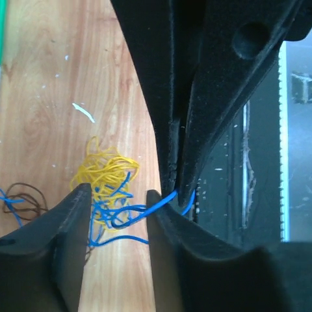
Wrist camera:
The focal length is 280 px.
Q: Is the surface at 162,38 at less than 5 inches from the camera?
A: yes
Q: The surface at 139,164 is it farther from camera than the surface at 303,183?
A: no
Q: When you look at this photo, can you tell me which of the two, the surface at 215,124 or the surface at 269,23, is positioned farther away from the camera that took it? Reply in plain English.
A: Of the surface at 215,124 and the surface at 269,23, the more remote from the camera is the surface at 215,124.
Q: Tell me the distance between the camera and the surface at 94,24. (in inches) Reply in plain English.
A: The estimated depth of the surface at 94,24 from the camera is 13.7 inches.
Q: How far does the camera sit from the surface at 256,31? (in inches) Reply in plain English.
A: The surface at 256,31 is at a depth of 2.9 inches.
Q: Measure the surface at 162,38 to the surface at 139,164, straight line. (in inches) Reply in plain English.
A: The actual distance between the surface at 162,38 and the surface at 139,164 is close to 10.6 inches.
